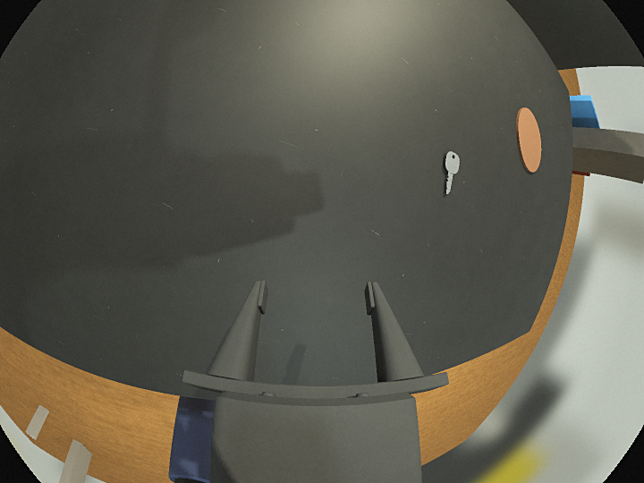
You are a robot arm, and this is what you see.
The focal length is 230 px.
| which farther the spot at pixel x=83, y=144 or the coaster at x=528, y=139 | coaster at x=528, y=139 |
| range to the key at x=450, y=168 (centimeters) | 18 |
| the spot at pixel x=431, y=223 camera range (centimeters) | 19 |
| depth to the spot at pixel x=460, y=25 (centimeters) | 15 |
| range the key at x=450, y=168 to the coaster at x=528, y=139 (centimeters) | 20 |
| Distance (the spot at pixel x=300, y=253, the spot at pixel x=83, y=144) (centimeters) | 19 |
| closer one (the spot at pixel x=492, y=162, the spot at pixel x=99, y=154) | spot at pixel x=99, y=154 |
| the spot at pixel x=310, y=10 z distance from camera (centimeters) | 11 |
